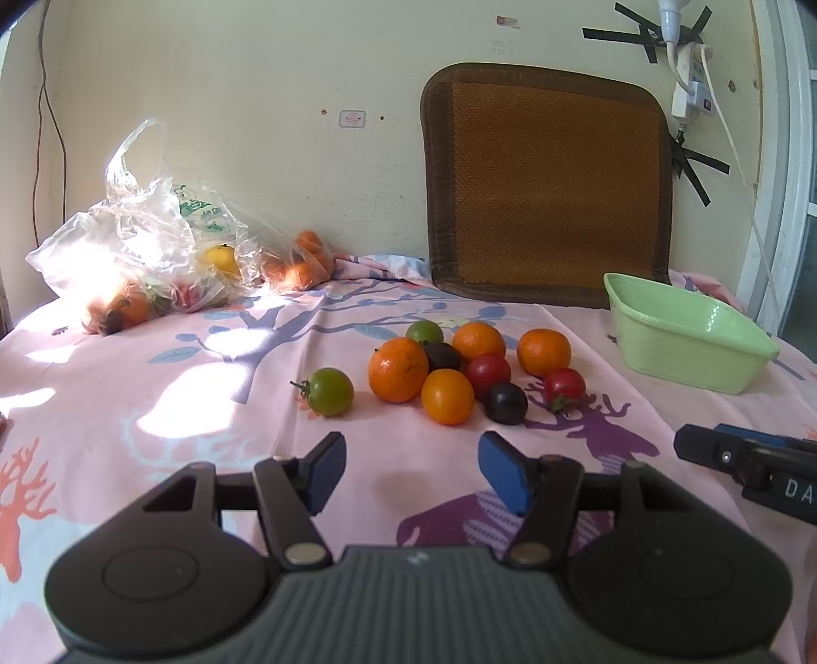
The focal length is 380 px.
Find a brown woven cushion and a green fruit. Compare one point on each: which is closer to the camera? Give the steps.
Brown woven cushion: at (549, 176), depth ≈ 45.1 cm
Green fruit: at (327, 390), depth ≈ 20.3 cm
Compare the depths: 20.3 < 45.1
Closer to the camera: green fruit
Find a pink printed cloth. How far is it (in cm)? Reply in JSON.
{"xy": [106, 416], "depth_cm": 18.1}
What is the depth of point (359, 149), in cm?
44.0
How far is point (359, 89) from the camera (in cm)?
40.2
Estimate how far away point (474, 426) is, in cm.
21.1
